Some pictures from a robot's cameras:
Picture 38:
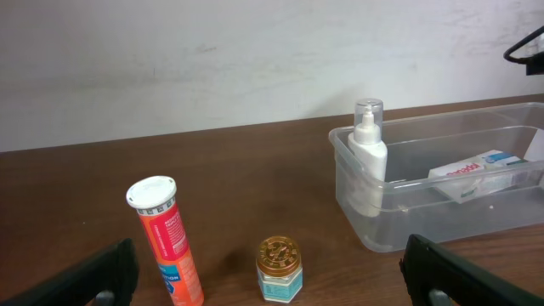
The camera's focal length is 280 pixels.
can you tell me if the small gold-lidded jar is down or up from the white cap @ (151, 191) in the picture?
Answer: down
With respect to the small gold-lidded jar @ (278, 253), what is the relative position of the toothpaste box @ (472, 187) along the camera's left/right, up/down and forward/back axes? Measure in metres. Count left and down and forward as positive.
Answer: -0.181, -0.057, 0.010
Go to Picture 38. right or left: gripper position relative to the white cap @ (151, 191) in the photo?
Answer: right
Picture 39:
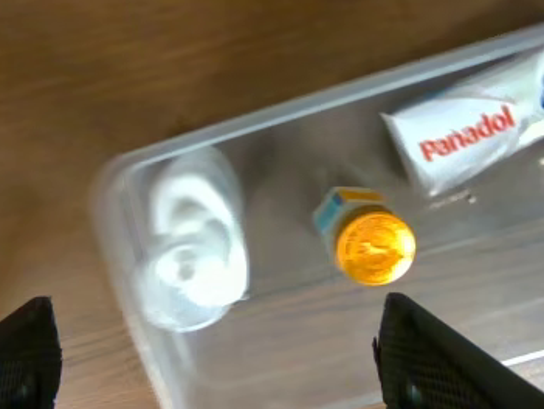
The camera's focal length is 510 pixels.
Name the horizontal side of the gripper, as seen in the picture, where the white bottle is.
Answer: left
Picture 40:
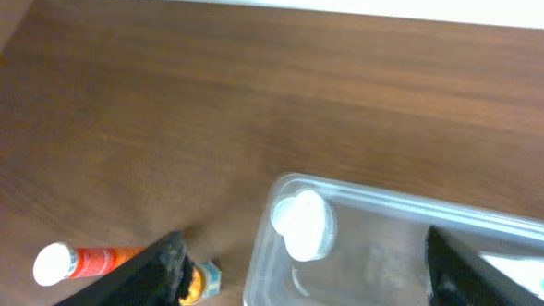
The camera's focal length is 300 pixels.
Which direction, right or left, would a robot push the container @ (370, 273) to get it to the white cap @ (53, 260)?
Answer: left
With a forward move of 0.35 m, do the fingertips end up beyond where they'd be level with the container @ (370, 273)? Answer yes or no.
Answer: Yes
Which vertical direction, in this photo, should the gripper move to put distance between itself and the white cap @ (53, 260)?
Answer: up
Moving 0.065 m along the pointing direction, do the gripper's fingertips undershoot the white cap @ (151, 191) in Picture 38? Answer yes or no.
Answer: Yes
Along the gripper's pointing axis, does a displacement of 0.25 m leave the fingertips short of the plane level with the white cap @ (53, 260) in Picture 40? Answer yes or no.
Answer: No
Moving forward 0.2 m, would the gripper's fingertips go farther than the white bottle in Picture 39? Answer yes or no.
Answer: Yes
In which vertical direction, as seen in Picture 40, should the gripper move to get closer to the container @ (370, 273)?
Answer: down
